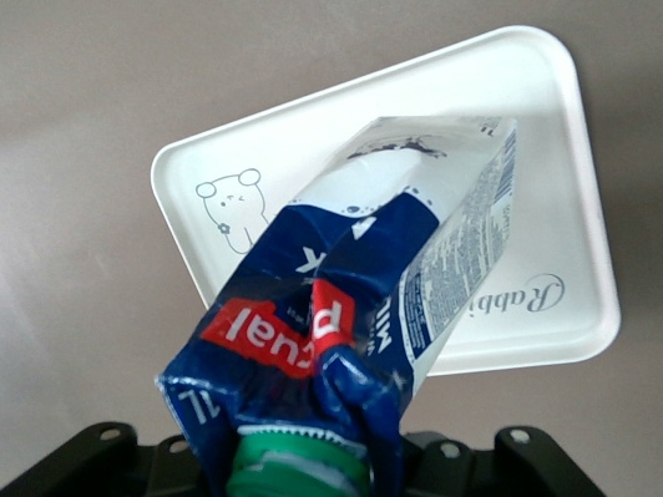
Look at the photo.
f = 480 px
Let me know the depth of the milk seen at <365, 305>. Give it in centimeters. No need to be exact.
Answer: Around 12 centimeters.
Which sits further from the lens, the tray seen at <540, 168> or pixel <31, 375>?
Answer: That's pixel <31, 375>.
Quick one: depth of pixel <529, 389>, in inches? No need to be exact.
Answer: Close to 14 inches.
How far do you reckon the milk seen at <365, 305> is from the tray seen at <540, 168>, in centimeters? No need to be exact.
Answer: approx 21 centimeters
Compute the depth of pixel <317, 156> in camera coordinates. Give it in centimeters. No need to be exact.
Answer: Estimated at 34 centimeters.
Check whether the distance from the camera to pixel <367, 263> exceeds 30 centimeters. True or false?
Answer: False
